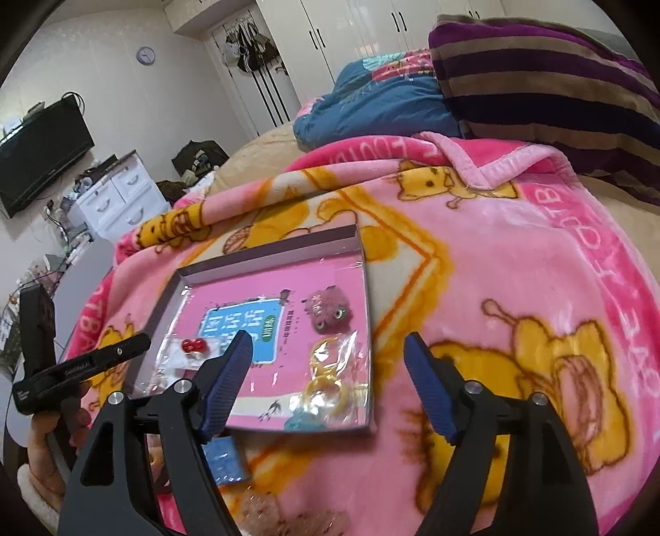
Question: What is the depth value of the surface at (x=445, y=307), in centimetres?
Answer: I'd say 22.3 centimetres.

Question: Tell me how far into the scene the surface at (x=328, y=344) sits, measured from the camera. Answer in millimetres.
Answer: Roughly 222 millimetres.

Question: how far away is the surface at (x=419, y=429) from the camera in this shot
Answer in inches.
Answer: Around 6.2 inches.

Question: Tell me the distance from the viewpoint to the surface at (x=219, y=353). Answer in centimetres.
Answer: The depth is 25.5 centimetres.

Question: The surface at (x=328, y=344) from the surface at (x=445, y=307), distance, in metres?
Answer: Straight line: 0.116 metres.

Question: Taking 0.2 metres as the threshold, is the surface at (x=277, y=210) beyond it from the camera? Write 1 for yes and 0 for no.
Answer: 1

